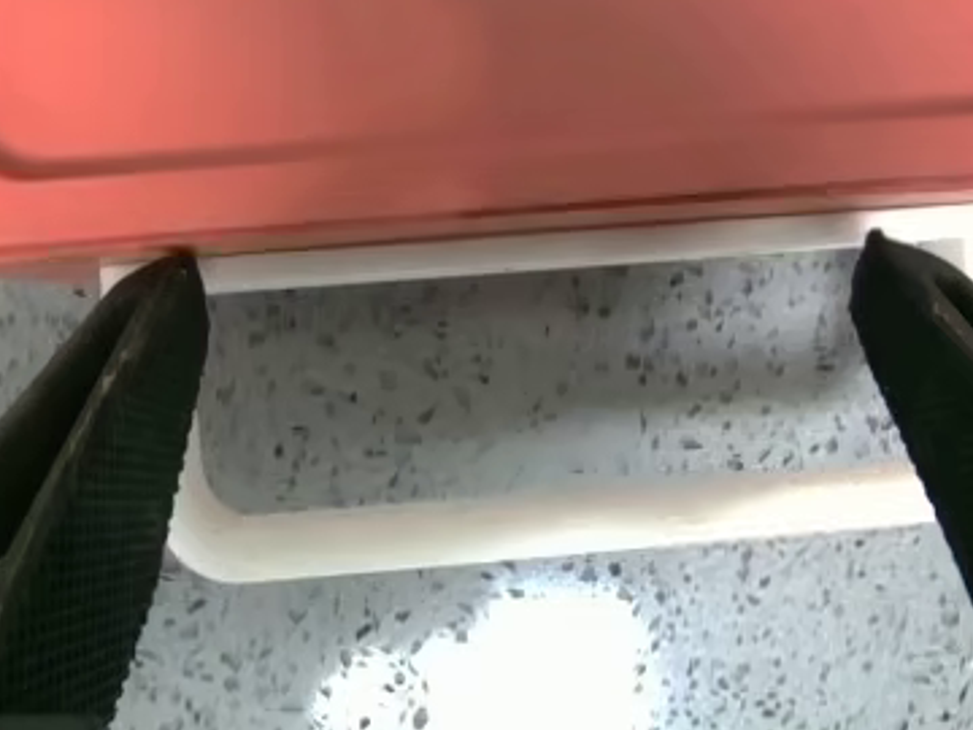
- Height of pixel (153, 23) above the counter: 7.4cm
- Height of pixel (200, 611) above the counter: 0.0cm
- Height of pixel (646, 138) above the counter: 7.6cm
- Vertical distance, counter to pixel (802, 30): 7.6cm
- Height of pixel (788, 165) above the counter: 7.8cm
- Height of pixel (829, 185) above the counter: 7.7cm
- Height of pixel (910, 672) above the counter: 0.0cm
